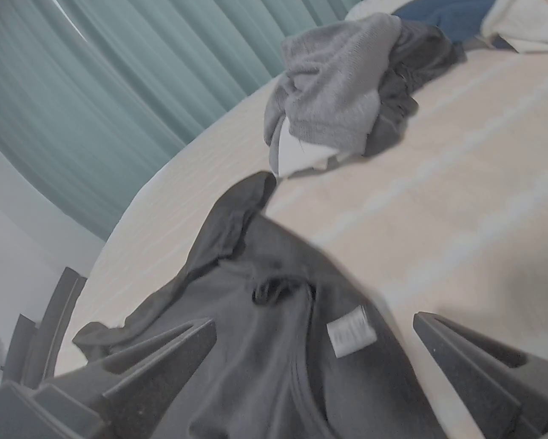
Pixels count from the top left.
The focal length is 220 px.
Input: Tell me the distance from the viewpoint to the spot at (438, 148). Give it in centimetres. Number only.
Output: 15.9
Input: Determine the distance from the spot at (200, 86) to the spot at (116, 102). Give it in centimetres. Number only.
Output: 64.5
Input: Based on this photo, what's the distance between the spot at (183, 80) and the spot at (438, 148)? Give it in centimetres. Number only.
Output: 153.5
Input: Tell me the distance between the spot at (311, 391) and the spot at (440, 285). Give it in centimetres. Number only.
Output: 10.2
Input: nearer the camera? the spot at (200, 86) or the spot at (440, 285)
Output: spot at (440, 285)
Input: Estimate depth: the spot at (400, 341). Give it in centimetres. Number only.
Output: 10.4
